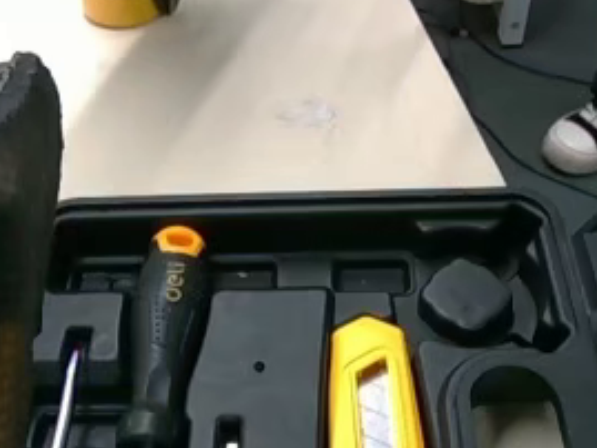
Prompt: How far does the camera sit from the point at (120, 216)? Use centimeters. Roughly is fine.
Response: 31 cm.

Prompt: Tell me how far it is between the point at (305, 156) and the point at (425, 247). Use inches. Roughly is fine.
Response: 3 in.

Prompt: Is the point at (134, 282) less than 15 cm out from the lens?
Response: Nope.

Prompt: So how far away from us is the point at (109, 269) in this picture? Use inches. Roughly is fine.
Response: 12 in.

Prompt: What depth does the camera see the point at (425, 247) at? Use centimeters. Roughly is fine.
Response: 32 cm.

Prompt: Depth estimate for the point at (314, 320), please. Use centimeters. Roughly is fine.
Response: 29 cm.

